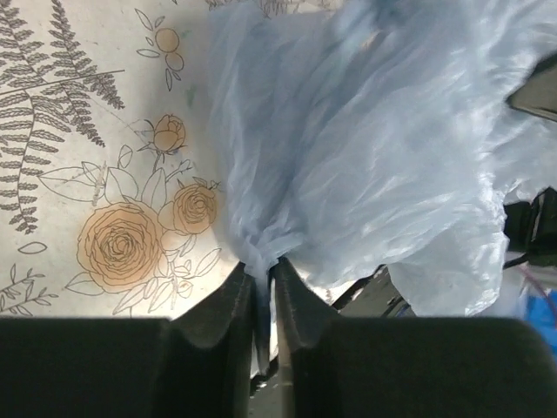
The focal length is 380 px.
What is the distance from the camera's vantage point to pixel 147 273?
17.6 centimetres

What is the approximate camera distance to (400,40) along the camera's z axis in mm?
150

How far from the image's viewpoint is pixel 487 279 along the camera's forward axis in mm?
173

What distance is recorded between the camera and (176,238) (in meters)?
0.19

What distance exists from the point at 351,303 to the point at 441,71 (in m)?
0.20

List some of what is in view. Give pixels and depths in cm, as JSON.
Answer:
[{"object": "bag", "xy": [372, 156], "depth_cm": 14.9}]

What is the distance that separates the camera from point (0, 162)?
133 mm

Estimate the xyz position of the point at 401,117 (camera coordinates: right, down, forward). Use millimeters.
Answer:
(49, -36, 149)

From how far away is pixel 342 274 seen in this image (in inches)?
5.98

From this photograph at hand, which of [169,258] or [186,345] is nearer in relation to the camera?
[186,345]

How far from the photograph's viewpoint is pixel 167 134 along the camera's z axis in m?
0.18

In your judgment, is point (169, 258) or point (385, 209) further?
point (169, 258)

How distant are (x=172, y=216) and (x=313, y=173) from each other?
0.253 ft

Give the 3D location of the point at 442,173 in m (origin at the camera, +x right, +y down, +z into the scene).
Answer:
(0.068, -0.015, 0.155)

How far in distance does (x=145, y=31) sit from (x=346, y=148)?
10.6cm

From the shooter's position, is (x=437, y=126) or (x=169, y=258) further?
(x=169, y=258)

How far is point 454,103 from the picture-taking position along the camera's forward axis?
0.15m

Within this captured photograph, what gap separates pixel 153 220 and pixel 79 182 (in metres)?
0.04
